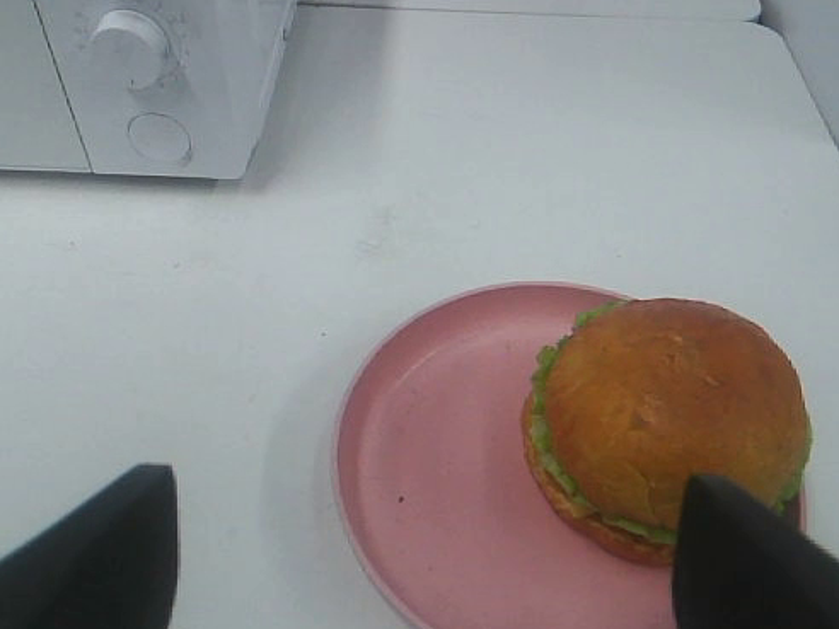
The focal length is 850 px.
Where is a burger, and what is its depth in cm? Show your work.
Pixel: (662, 391)
Endpoints: (536, 479), (790, 362)
Size in pixels = √((790 − 536)² + (479 − 362)²) = 280 px
Actual size ≈ 11.2 cm
Distance = focal length × actual size ÷ size in pixels = 850 × 11.2 ÷ 280 = 34.0 cm
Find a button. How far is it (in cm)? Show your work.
Pixel: (157, 135)
Endpoints: (130, 138), (190, 138)
Size in pixels = 190 − 130 = 60 px
Actual size ≈ 3.5 cm
Distance = focal length × actual size ÷ size in pixels = 850 × 3.5 ÷ 60 = 49.6 cm
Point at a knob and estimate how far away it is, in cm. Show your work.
Pixel: (132, 50)
Endpoints: (117, 82), (143, 16)
Size in pixels = √((143 − 117)² + (82 − 16)²) = 71 px
Actual size ≈ 3.8 cm
Distance = focal length × actual size ÷ size in pixels = 850 × 3.8 ÷ 71 = 45.5 cm
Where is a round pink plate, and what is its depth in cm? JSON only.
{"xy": [457, 536], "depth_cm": 37.0}
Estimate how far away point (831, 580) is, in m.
0.092
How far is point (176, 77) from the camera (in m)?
0.469
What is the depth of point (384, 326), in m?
0.461
